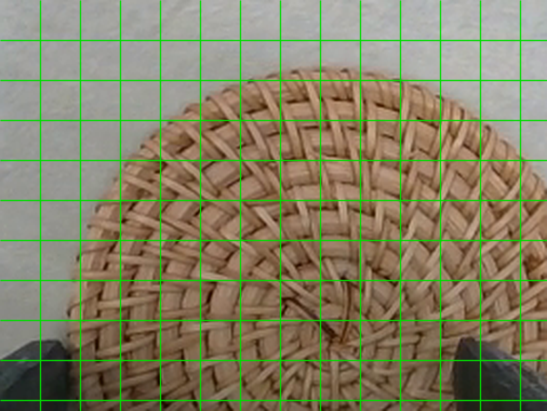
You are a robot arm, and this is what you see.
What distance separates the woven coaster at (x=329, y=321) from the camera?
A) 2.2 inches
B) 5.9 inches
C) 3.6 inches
B)
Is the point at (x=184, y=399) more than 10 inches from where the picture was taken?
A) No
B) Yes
A)
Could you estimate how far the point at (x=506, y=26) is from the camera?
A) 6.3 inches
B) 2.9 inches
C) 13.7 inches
A)
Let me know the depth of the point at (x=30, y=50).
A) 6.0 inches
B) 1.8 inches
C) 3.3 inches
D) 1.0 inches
A)
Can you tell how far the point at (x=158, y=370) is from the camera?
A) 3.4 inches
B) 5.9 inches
B)
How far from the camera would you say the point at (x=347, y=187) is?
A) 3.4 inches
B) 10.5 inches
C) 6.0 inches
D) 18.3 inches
C)
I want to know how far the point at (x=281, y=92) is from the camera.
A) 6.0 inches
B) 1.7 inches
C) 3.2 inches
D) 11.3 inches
A)
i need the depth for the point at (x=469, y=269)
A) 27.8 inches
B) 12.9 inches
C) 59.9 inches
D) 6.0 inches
D)
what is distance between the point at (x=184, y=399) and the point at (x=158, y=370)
0.3 inches
